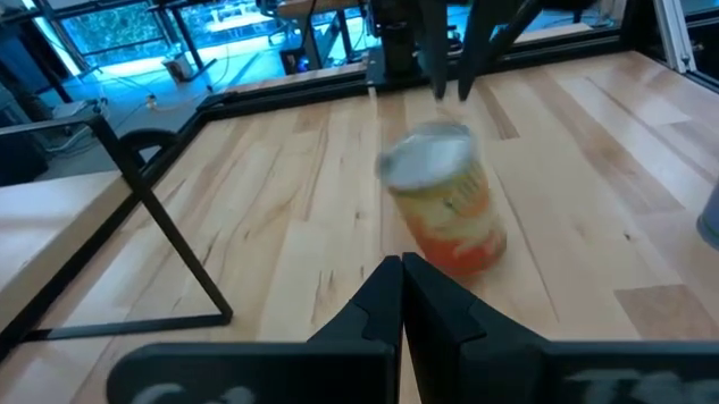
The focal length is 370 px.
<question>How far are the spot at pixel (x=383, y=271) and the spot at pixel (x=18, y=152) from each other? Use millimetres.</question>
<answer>3700 mm.</answer>
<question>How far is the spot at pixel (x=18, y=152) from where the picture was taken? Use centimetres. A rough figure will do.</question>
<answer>275 cm.</answer>
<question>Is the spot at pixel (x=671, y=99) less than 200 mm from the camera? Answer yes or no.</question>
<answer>No.</answer>
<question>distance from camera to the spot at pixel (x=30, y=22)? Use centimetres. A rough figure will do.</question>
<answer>347 cm.</answer>
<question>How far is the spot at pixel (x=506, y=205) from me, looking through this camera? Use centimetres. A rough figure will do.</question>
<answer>34 cm.</answer>
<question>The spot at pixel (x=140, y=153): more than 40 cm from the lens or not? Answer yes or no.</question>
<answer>Yes.</answer>
